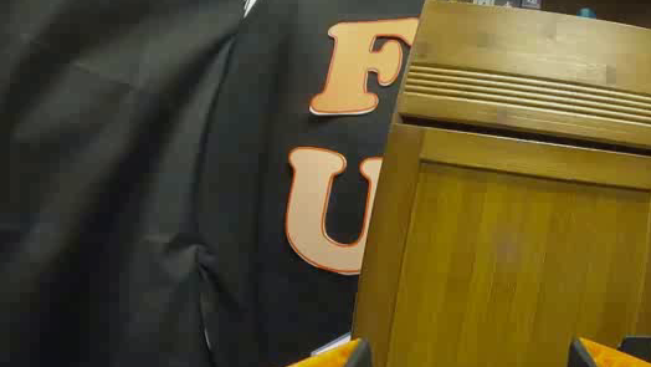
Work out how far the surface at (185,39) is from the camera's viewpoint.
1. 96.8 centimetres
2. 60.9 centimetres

1

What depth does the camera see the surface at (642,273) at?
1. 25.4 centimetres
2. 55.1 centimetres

1

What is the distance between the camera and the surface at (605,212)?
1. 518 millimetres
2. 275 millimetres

2

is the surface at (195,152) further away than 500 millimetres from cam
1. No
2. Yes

2

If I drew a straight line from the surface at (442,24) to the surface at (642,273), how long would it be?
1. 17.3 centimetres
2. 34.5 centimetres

2

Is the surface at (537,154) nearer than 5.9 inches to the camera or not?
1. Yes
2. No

2

